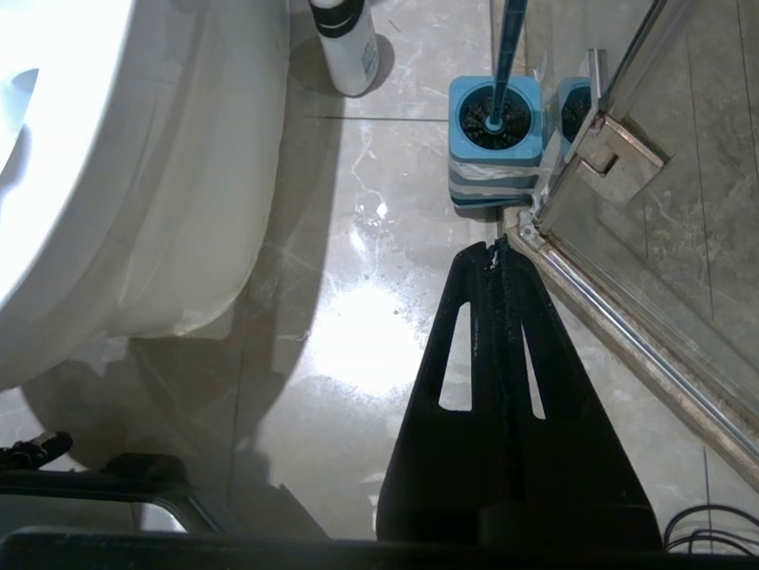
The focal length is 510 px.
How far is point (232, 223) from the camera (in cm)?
52.9
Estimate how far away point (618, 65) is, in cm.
32.6
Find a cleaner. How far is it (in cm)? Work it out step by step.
Pixel: (345, 43)
Edges: (323, 51), (375, 38)
Size in pixels = sqrt((375 - 323)^2 + (51 - 38)^2) = 54 px
Actual size ≈ 6.4 cm
Distance from the camera = focal length * actual size / size in pixels = 510 * 6.4 / 54 = 60.4 cm
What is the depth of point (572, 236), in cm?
54.9
